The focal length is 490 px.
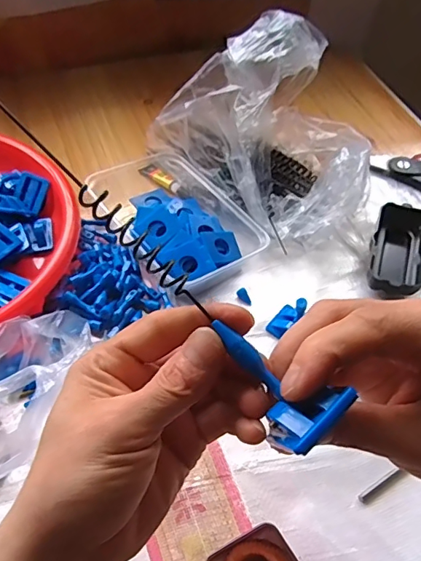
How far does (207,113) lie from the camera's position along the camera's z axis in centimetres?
57.0

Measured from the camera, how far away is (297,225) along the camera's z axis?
499mm

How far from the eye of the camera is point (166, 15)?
74.4 cm

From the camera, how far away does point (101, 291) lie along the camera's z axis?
1.433 feet

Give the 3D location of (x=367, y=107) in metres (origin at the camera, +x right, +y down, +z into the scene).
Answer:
(0.205, -0.219, 0.704)

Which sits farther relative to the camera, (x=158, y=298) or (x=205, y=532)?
(x=158, y=298)

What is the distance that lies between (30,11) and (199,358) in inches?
26.31

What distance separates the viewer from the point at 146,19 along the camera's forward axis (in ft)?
2.431

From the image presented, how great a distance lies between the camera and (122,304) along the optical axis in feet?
1.427

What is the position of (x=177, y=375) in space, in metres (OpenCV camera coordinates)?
(-0.014, 0.041, 0.202)

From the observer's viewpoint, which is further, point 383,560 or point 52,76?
point 52,76

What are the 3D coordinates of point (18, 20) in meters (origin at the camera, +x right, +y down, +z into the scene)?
(-0.252, -0.329, 0.702)

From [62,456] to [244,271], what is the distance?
13.10 inches

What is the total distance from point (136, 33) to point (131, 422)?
68.4cm

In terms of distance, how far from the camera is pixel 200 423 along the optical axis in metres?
0.233

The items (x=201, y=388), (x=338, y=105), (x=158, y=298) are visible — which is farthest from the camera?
(x=338, y=105)

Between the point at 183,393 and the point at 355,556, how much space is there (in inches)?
8.35

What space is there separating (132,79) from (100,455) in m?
0.639

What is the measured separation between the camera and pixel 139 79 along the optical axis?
721mm

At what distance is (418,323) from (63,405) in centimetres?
15.2

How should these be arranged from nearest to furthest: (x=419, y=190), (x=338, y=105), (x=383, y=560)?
(x=383, y=560) < (x=419, y=190) < (x=338, y=105)

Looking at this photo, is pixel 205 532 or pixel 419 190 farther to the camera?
pixel 419 190

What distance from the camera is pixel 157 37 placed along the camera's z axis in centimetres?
75.5
